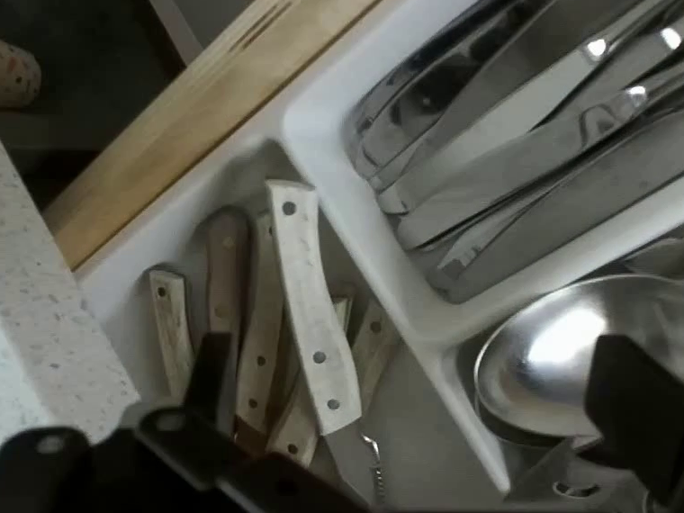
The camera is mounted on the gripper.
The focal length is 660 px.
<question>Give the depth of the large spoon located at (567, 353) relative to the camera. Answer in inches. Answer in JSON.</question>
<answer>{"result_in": 9.1}</answer>
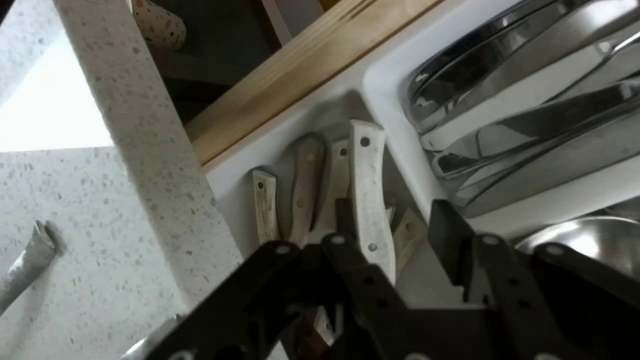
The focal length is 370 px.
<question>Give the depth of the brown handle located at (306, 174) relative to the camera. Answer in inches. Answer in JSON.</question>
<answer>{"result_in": 10.5}</answer>
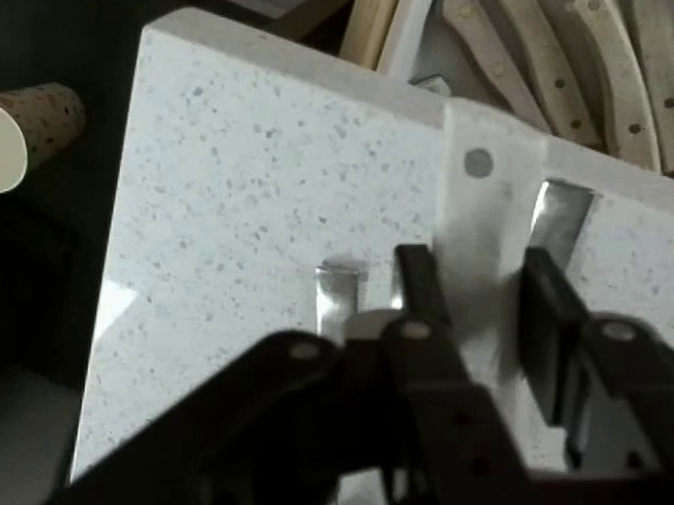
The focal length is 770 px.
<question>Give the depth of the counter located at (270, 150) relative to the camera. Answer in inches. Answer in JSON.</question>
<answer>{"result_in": 11.7}</answer>
